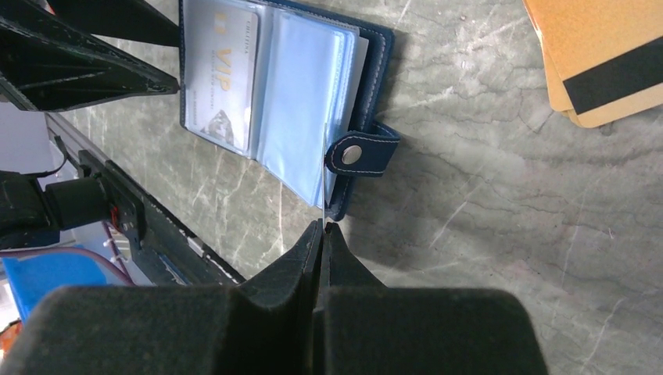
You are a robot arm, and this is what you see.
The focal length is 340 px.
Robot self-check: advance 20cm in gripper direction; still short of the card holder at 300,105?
nope
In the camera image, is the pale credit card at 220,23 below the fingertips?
Nope.
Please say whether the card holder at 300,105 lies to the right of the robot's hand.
nope
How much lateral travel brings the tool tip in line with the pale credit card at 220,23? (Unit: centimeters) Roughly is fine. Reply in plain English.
Taken left-right from the claw, the pale credit card at 220,23 is located 7cm to the left.
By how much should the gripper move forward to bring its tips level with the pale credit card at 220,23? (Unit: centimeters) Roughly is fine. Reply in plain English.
In the gripper's forward direction, the gap from the tips to the pale credit card at 220,23 measures 13cm.
